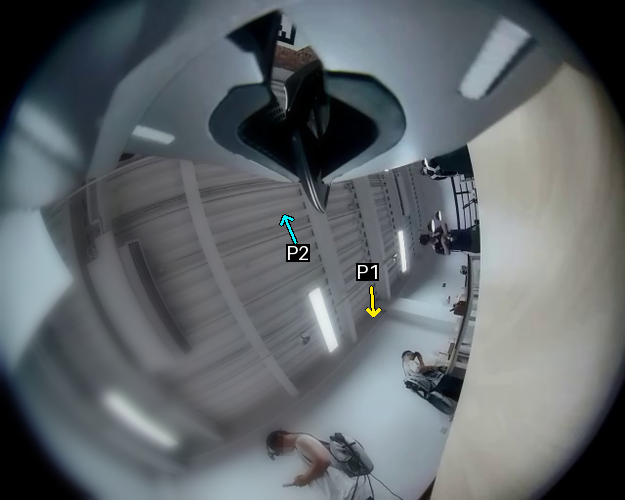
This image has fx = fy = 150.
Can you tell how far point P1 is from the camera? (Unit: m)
~3.8 m
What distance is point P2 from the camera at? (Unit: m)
~2.4 m
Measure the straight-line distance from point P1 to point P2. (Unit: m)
~3.5 m
